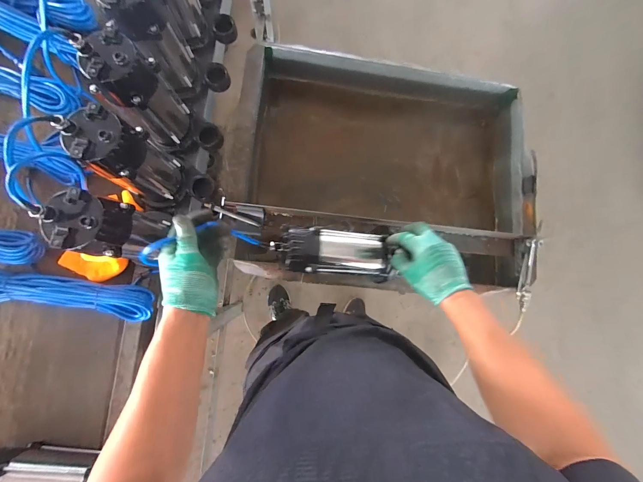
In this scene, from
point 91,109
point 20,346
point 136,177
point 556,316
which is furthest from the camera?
point 556,316

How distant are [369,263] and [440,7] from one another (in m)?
2.17

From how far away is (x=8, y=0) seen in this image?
1.953ft

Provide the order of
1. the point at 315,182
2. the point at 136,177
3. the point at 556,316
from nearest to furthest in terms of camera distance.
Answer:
the point at 136,177, the point at 315,182, the point at 556,316

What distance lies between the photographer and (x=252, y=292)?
1.35 metres

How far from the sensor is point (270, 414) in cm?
25.7

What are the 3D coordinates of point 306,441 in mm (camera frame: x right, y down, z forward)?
(-12, 159, 223)

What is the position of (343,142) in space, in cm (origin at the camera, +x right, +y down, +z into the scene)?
(6.5, -29.3, 83.6)

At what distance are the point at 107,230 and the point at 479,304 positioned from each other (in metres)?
0.54

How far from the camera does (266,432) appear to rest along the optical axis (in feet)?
0.77

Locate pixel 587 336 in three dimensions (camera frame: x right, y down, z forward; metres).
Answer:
(1.411, 0.509, 1.498)

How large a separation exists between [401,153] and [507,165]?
0.956 ft

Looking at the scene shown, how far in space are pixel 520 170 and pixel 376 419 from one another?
0.76 meters

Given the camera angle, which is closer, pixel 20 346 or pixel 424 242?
pixel 424 242

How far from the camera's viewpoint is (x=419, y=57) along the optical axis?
6.568 ft

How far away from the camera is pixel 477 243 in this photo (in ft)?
2.26

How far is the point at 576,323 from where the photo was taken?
59.40 inches

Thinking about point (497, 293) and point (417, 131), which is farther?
point (417, 131)

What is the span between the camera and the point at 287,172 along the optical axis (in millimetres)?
829

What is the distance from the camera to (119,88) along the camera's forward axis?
0.43 meters

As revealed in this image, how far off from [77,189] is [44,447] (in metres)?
0.53

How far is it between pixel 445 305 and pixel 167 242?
1.375ft

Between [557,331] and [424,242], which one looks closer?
[424,242]
